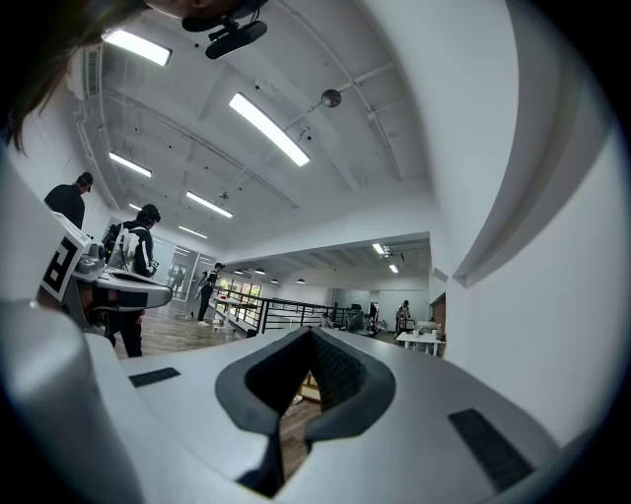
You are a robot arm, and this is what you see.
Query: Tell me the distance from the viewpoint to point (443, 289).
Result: 2038 mm
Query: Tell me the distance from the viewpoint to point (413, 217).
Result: 1874 mm
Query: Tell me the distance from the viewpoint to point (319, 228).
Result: 3027 mm
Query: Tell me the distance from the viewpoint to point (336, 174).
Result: 2611 mm
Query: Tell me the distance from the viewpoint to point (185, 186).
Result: 3533 mm
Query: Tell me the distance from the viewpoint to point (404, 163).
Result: 1828 mm
